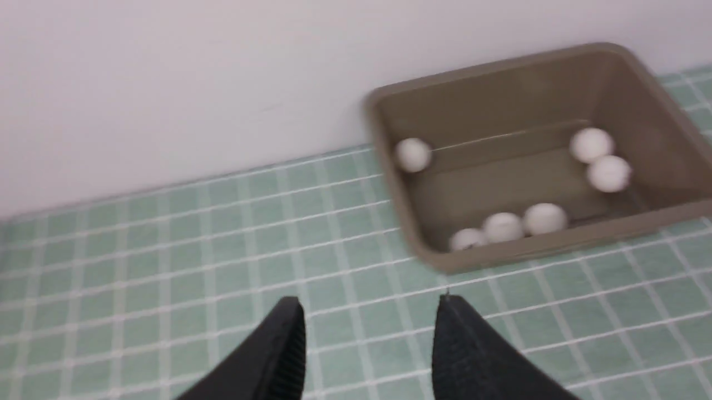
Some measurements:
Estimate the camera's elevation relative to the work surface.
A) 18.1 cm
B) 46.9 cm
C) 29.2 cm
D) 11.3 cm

B)

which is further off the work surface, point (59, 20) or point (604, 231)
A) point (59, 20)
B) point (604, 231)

A)

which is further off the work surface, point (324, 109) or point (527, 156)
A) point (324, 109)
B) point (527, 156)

A)

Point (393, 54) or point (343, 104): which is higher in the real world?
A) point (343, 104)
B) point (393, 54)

B)

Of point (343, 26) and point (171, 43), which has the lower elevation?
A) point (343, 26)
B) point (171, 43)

A)

